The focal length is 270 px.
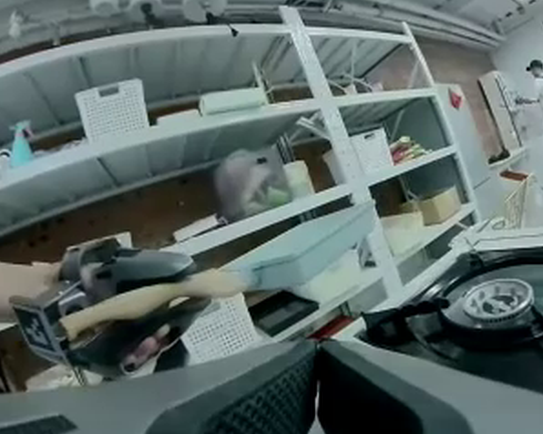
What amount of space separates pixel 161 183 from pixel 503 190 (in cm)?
272.0

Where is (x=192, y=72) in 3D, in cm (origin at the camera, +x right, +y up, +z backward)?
(-42.3, 72.8, -130.6)

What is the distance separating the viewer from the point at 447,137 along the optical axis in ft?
5.343

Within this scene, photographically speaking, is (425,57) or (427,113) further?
(425,57)

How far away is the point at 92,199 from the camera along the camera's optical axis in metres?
1.360

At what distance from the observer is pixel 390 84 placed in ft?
7.585

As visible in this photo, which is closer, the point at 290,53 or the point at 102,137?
the point at 102,137

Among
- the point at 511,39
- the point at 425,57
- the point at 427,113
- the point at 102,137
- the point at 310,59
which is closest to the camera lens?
the point at 102,137

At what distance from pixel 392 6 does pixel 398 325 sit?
297.9 centimetres

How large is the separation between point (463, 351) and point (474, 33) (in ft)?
15.742

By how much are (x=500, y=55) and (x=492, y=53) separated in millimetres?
162

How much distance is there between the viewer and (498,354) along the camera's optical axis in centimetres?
14.5

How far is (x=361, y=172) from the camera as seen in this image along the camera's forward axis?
4.004 feet

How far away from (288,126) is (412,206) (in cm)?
88.7

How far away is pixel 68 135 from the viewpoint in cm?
137.1

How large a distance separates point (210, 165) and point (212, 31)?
0.747 metres

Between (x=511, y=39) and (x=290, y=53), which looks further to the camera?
(x=511, y=39)

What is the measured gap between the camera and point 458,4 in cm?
250.5

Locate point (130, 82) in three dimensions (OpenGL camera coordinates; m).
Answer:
(-0.538, 0.483, -0.930)

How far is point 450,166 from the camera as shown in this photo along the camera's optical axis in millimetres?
1647

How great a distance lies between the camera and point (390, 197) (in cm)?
207.3

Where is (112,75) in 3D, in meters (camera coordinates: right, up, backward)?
(-0.731, 0.610, -1.093)

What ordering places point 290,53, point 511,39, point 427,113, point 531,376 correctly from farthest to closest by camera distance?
point 511,39 → point 427,113 → point 290,53 → point 531,376
